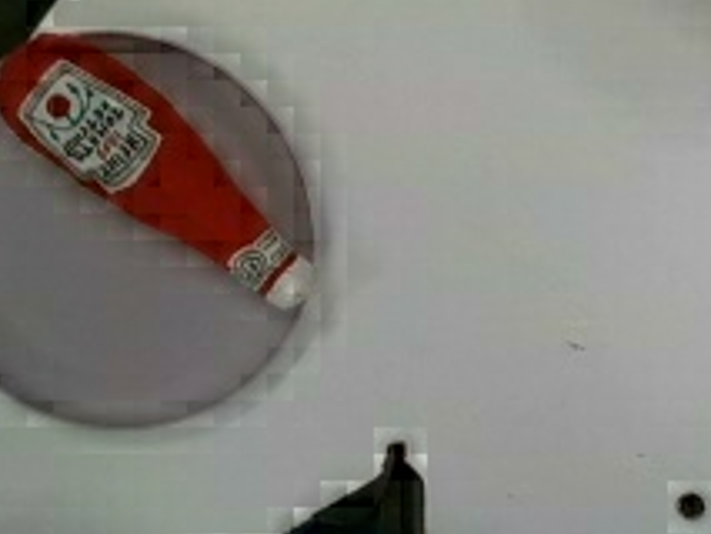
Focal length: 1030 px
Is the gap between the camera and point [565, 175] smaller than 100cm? Yes
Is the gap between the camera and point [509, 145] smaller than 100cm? Yes
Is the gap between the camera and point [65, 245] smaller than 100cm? Yes
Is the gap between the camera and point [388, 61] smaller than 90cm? Yes
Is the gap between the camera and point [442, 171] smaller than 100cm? Yes
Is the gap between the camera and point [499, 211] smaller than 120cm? Yes
